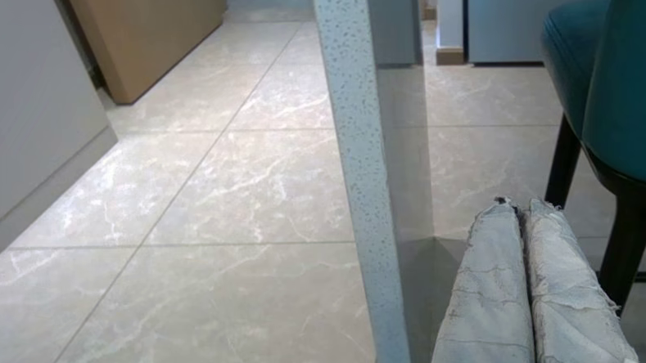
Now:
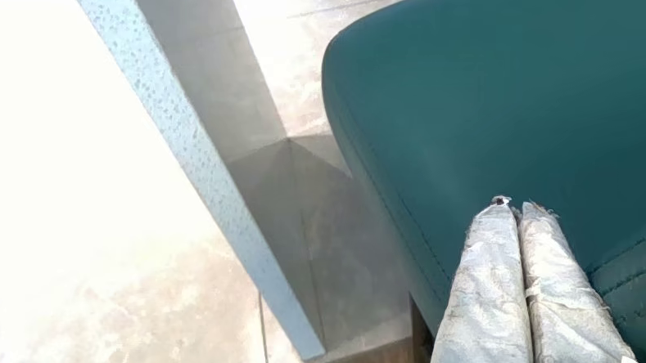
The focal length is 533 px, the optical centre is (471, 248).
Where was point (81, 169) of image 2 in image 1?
[248, 223]
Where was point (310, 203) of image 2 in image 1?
[442, 306]
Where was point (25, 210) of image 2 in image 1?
[193, 249]
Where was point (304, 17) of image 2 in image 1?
[472, 129]
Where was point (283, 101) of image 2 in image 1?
[437, 201]
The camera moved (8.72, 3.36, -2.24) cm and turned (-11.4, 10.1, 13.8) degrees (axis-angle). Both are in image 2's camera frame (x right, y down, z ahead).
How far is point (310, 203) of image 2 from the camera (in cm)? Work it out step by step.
Match in image 1: (442, 306)
Lens distortion: small
Corrected for the turn = (442, 306) rotated by (11.4, -10.1, -13.8) degrees = (349, 217)
Disparity in x = 349 - 310 = 39 px
Pixels from centre = 349 - 471 = -122 px
Depth = (focal length × move right - pixels from centre × move ahead) / disparity = (533 × 8.72 - (-122) × (-2.24)) / 39 = (4647.76 - 273.28) / 39 = 4374.48 / 39 = 112.2 cm
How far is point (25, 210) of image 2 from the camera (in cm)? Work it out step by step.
Match in image 1: (193, 249)
Lens distortion: too large to triangulate
Depth ≈ 113.7 cm
